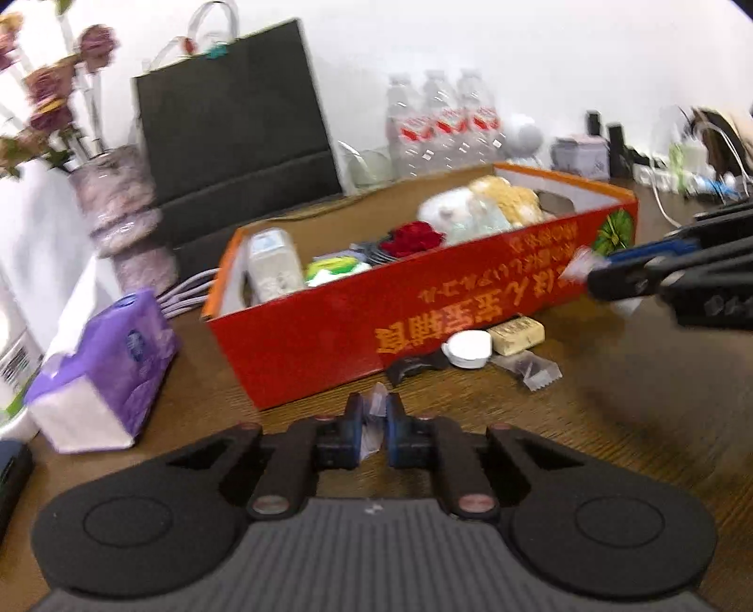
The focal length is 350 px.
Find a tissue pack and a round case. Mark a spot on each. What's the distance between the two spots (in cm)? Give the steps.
Tissue pack: pixel (108, 372), depth ≈ 18.3 cm
Round case: pixel (468, 349), depth ≈ 20.1 cm
Difference across the image ≈ 23.4 cm
Depth difference = 20.1 - 18.3 = 1.8 cm
Straight-line distance = sqrt(difference across the image^2 + depth difference^2) = sqrt(23.4^2 + 1.8^2) = 23.5 cm
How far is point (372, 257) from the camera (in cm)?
32.4
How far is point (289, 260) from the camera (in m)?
0.29
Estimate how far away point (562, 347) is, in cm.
19.6
